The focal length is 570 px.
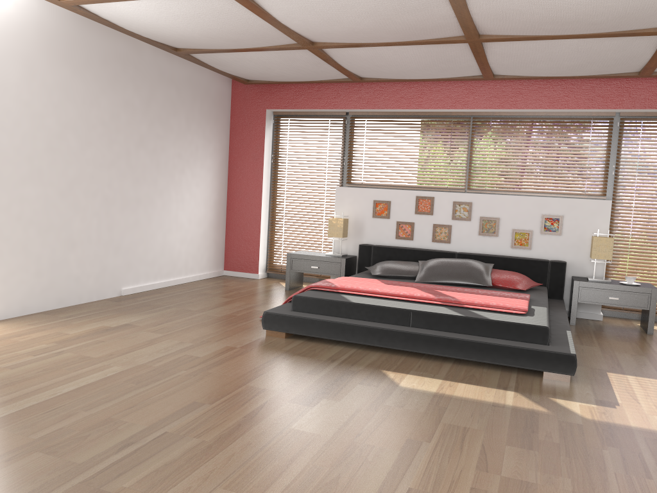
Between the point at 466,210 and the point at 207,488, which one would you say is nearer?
the point at 207,488

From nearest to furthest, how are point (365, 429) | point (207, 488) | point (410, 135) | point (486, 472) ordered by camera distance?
point (207, 488) → point (486, 472) → point (365, 429) → point (410, 135)

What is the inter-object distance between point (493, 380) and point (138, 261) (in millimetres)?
3748

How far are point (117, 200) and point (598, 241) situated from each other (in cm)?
458

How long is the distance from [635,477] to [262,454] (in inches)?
60.3

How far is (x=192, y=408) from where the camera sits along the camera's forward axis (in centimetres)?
279

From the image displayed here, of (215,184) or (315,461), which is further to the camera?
(215,184)

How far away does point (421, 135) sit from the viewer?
6519mm

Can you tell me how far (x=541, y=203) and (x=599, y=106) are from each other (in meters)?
1.11

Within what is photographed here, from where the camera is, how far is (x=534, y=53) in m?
4.68

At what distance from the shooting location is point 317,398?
303 cm

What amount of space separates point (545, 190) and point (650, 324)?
1.74m

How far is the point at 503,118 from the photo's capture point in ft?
20.3

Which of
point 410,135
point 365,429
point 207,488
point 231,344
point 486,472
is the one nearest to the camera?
point 207,488

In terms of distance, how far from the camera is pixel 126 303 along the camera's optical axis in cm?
518

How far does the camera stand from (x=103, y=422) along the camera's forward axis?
2.57m

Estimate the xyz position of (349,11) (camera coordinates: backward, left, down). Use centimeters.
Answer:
(-384, -14, -159)

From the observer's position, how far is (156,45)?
17.1 ft

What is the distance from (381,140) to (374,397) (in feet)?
13.8

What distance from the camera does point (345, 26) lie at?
417 centimetres

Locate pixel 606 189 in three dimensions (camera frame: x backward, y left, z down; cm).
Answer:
(-589, -288, -59)

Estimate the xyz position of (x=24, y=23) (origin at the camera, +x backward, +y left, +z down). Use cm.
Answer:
(-430, 229, -168)

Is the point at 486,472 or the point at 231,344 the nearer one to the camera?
the point at 486,472
